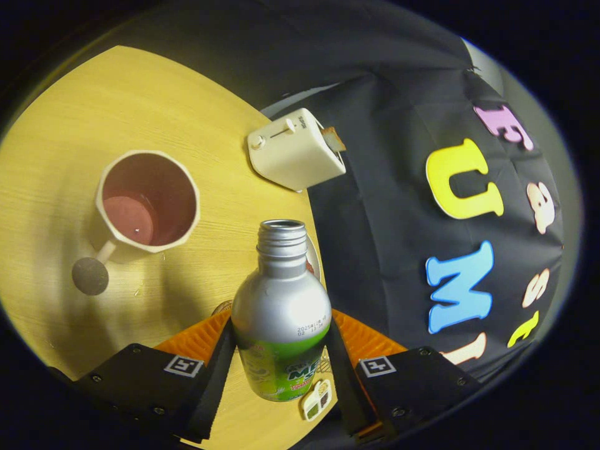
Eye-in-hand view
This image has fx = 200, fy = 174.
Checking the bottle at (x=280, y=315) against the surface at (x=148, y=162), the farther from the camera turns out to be the surface at (x=148, y=162).
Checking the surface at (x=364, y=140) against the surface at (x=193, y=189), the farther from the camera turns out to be the surface at (x=364, y=140).
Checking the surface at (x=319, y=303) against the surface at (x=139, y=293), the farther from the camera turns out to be the surface at (x=139, y=293).
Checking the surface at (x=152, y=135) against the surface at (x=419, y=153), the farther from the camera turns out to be the surface at (x=419, y=153).
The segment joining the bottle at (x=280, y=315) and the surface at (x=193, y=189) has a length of 5 inches.
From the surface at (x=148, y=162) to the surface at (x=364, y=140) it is 30 inches.
